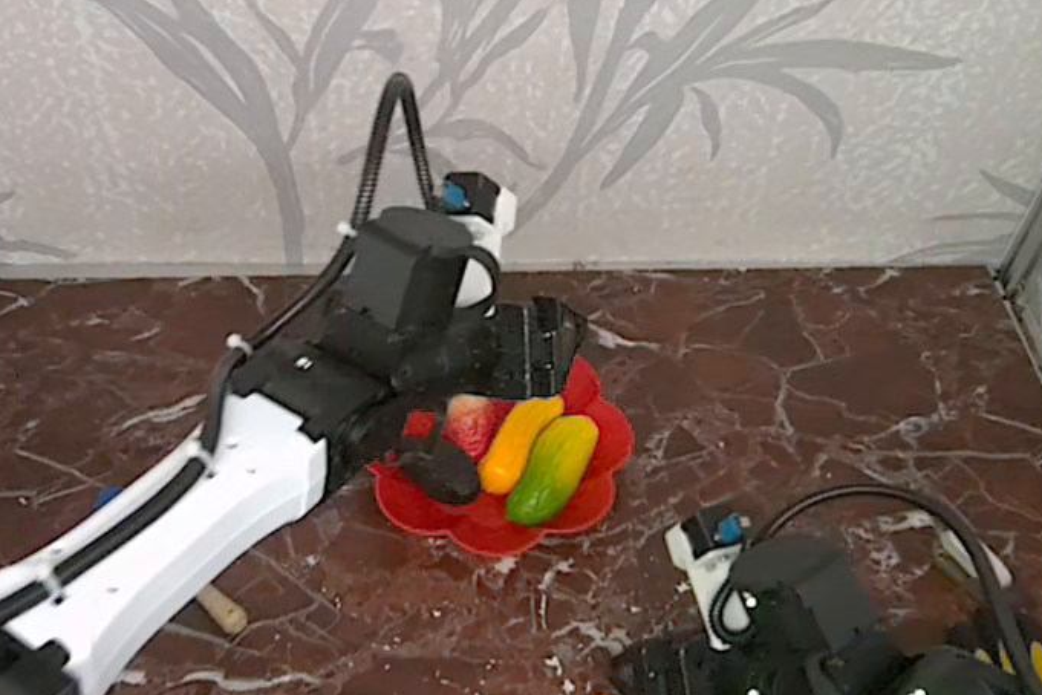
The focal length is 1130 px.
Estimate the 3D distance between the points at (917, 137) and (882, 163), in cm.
4.3
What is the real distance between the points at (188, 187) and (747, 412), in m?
0.624
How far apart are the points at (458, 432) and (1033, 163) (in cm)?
67.5
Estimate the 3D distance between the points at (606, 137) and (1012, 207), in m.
0.463
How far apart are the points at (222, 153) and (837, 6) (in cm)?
61.2
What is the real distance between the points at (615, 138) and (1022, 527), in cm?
53.5
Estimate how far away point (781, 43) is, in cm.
107.0
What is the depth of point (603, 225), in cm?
123.9
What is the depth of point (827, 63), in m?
1.088
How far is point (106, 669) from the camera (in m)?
0.494
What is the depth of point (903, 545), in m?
1.030
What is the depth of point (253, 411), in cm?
58.7
